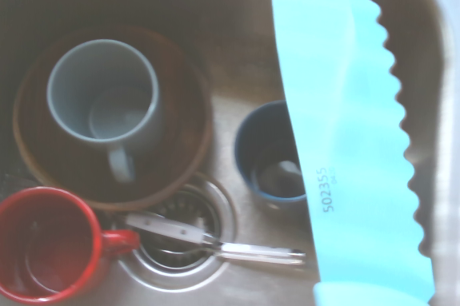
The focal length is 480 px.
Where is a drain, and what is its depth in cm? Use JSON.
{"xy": [166, 264], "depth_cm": 46.7}
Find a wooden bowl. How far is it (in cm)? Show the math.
Pixel: (65, 164)
Edge pixels: (27, 74), (202, 157)
Apparent size = √((202 − 27)² + (157 − 74)²) = 194 px
Real size ≈ 19.1 cm
Depth = focal length × real size ÷ apparent size = 480 × 19.1 ÷ 194 = 47.3 cm
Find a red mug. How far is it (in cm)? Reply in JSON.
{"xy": [58, 252], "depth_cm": 46.6}
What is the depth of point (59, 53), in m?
0.481
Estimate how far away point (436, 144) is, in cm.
30.1
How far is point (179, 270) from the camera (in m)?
0.465
